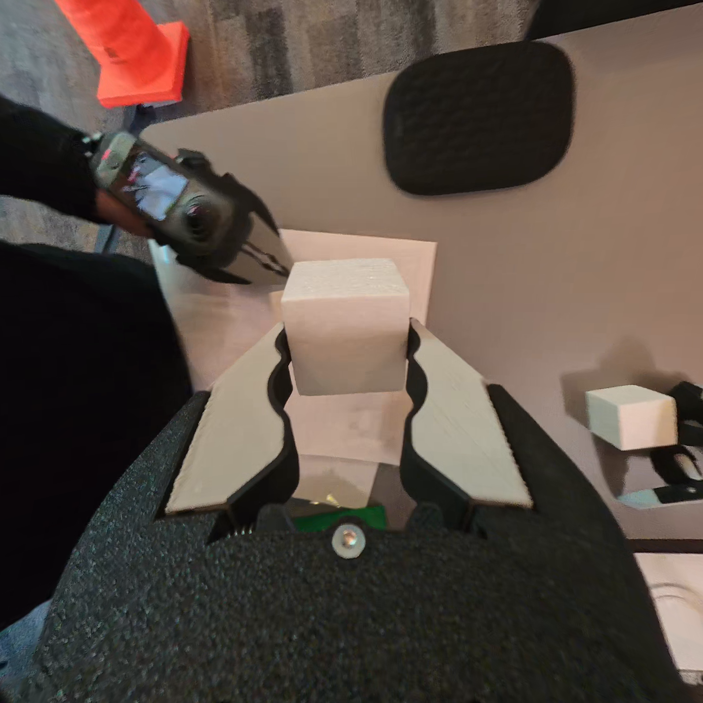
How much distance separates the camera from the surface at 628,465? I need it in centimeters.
35 centimeters
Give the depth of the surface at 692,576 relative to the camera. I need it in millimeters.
357 millimeters
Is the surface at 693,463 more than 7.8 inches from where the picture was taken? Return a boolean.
true
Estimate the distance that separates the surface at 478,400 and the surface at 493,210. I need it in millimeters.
316 millimeters
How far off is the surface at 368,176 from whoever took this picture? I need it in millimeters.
335 millimeters
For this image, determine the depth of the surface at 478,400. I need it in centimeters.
9 centimeters
